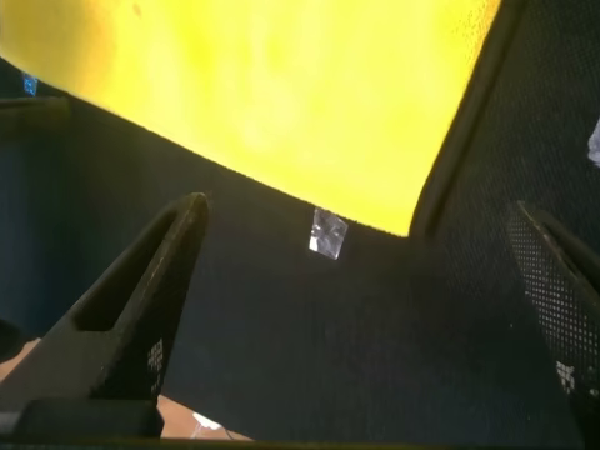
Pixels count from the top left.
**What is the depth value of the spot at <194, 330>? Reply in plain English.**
Measured from the camera, the spot at <194, 330> is 29.0 centimeters away.

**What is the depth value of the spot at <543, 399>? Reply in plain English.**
Measured from the camera, the spot at <543, 399> is 20.5 centimeters away.

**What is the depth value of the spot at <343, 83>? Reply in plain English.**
Measured from the camera, the spot at <343, 83> is 19.6 centimeters away.

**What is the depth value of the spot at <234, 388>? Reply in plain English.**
Measured from the camera, the spot at <234, 388> is 29.1 centimeters away.

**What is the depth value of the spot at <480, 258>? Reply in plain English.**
Measured from the camera, the spot at <480, 258> is 19.7 centimeters away.

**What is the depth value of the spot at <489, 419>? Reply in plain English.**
Measured from the camera, the spot at <489, 419> is 22.0 centimeters away.

